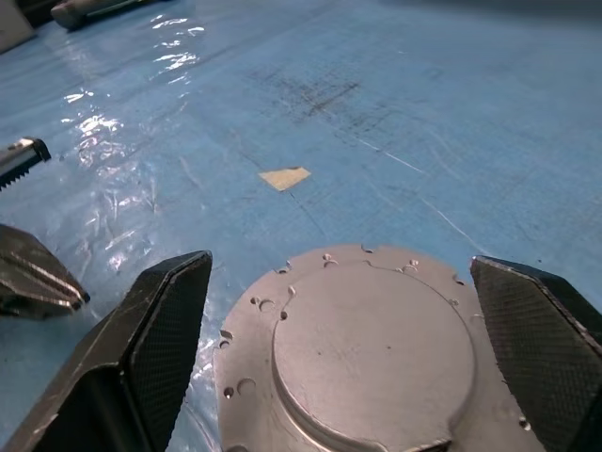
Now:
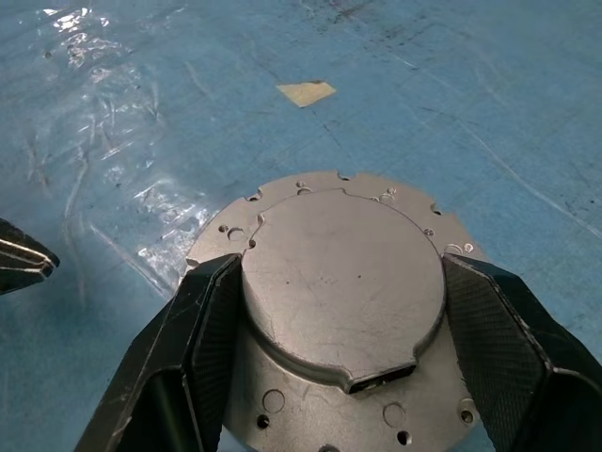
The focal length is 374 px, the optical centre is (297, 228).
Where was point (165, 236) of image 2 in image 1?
hidden
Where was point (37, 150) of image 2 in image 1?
[47, 244]
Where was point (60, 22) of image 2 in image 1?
[74, 129]
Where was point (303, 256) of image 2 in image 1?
moved
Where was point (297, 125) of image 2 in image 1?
[277, 208]
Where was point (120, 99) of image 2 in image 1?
[123, 194]
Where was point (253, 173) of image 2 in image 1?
[238, 254]
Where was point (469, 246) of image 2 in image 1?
hidden
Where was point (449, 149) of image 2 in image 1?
[411, 221]
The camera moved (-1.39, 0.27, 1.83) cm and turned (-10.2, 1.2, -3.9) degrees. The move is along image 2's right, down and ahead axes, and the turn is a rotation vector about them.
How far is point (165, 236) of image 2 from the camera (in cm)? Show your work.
In image 1: hidden, so can't triangulate
Depth by eye ~ 16.7 cm
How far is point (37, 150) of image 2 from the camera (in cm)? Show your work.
In image 1: (47, 244)
Lens distortion: small
With the camera's turn undone = (47, 244) rotated by (10.2, -1.2, 3.9) degrees = (34, 159)
Shift in y = 159 - 150 = 9 px, too small to triangulate
Depth by eye ~ 21.1 cm
